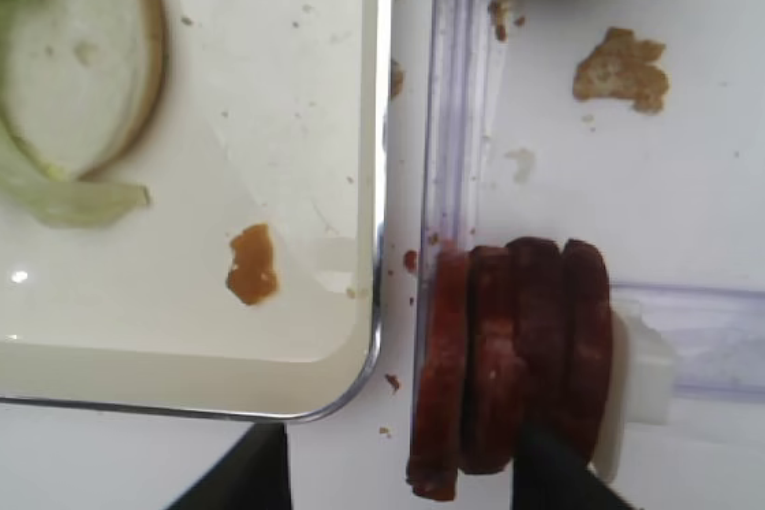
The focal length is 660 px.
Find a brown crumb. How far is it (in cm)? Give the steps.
Location: (619, 70)
Edge pixels: (584, 61), (667, 77)
Size in pixels = sqrt((667 - 584)**2 + (77 - 61)**2) = 85 px
Physical size ~ 2.4 cm
Distance from the camera = focal length * physical size / size in pixels = 660 * 2.4 / 85 = 18.6 cm
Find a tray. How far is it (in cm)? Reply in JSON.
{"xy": [120, 316], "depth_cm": 22.1}
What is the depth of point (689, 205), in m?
0.197
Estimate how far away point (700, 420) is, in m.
0.212
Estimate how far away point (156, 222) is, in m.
0.212
